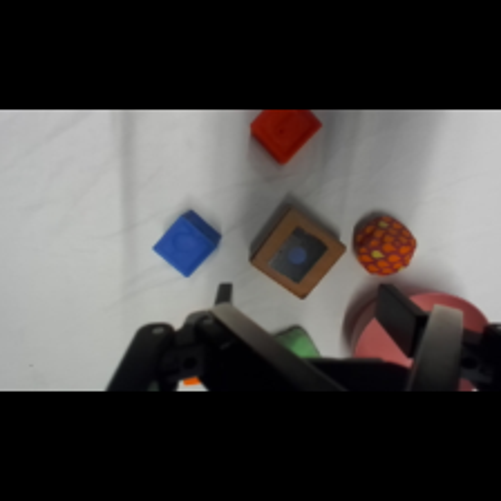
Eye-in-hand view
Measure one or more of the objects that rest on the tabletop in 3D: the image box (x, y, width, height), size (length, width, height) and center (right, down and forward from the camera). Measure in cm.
- blue cube: [154, 210, 67, 67], [6.3, 5.6, 4.9], [-7.6, -1.2, 34.9] cm
- orange patterned ball: [356, 217, 60, 58], [6.5, 6.5, 5.1], [16.4, -0.7, 34.4] cm

